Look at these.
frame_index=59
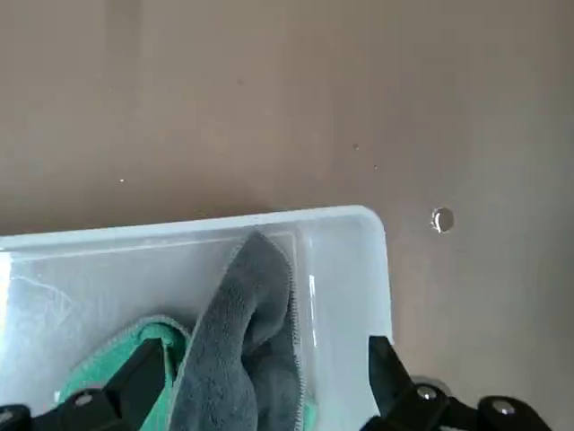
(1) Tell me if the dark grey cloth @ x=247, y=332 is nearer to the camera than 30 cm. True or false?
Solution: true
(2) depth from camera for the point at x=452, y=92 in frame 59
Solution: 28.7 cm
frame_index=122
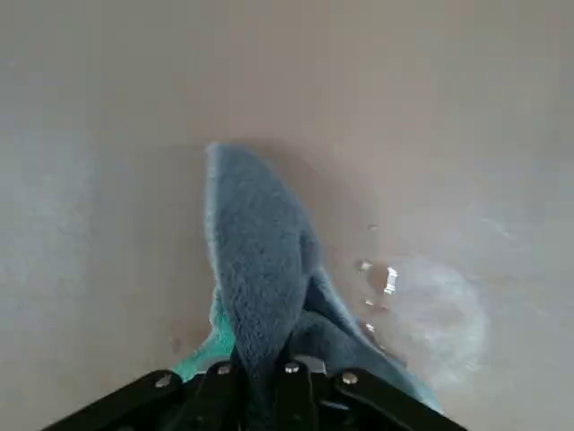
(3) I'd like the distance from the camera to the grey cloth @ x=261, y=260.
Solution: 12.7 cm
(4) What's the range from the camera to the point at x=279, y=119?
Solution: 16.7 cm
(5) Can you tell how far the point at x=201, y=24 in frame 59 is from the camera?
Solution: 23.2 cm
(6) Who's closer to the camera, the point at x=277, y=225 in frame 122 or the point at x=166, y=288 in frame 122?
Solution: the point at x=277, y=225 in frame 122
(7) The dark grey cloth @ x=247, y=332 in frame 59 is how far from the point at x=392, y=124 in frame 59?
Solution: 18.9 cm
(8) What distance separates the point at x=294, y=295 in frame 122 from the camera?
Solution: 12.6 cm
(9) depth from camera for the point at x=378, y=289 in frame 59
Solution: 16.7 cm
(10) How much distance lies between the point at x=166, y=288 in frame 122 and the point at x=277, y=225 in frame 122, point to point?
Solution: 7.9 cm
